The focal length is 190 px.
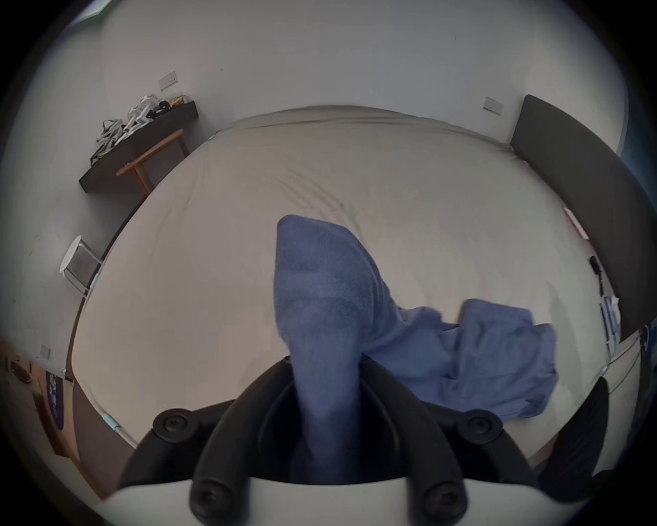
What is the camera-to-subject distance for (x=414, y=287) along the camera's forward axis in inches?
10.86

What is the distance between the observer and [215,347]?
0.228 meters

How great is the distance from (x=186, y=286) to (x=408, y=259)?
38.6 centimetres

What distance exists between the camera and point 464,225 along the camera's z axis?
13.92 inches

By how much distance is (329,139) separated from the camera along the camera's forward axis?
0.603 m

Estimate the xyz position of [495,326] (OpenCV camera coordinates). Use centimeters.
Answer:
(23.6, 8.8, 19.9)

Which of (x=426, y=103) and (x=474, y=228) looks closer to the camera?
(x=474, y=228)

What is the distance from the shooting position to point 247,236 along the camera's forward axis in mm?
343

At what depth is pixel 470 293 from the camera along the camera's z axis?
26.5 centimetres

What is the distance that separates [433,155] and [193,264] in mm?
766

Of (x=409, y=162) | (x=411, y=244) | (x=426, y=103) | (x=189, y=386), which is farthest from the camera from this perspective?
(x=426, y=103)

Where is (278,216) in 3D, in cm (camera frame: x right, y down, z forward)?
(-10.0, -9.4, 36.9)

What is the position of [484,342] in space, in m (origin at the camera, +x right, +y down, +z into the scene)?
(0.201, 0.102, 0.185)

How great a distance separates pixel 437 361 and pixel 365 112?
116.9cm

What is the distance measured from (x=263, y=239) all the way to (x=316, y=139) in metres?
0.494

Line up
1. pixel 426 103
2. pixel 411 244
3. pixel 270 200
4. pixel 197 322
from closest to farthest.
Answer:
pixel 197 322, pixel 411 244, pixel 270 200, pixel 426 103

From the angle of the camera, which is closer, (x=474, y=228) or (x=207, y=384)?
(x=207, y=384)

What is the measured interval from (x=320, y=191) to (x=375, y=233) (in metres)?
0.162

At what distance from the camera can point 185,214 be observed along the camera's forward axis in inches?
15.61

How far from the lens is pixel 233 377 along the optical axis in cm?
20.7

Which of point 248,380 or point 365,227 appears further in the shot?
point 365,227

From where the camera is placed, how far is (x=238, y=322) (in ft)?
0.822

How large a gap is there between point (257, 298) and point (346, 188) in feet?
0.992
